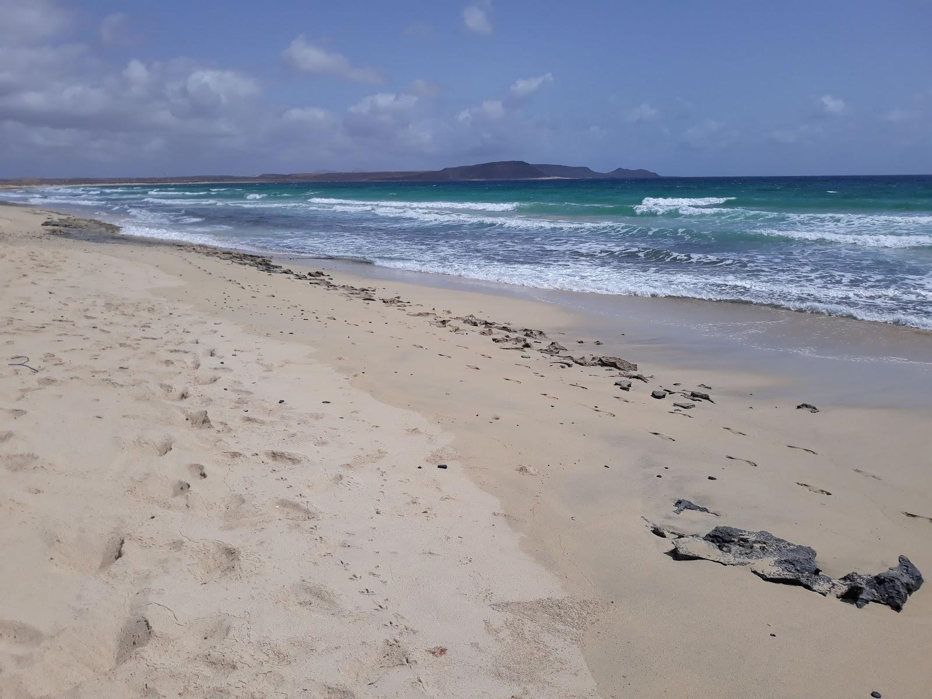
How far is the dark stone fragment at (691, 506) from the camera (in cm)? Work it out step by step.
Edges: (674, 511), (719, 514)
Actual span ≈ 25.2 cm
Apparent span = √((719 - 674)² + (514 - 511)²) = 45 px
Focal length ≈ 620 px
Depth = focal length · actual span / apparent span = 620 · 25.2 / 45 = 347.2 cm
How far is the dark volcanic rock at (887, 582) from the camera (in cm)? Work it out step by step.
Edges: (840, 599), (920, 571)
Actual span ≈ 36.6 cm
Apparent span = √((920 - 840)² + (599 - 571)²) = 85 px
Depth = focal length · actual span / apparent span = 620 · 36.6 / 85 = 267.0 cm
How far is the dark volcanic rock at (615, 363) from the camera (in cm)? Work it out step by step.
Edges: (598, 359), (637, 368)
Actual span ≈ 41.0 cm
Apparent span = √((637 - 598)² + (368 - 359)²) = 40 px
Depth = focal length · actual span / apparent span = 620 · 41.0 / 40 = 635.5 cm
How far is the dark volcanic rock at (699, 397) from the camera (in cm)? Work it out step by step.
Edges: (688, 391), (714, 402)
Actual span ≈ 24.7 cm
Apparent span = √((714 - 688)² + (402 - 391)²) = 28 px
Depth = focal length · actual span / apparent span = 620 · 24.7 / 28 = 546.9 cm
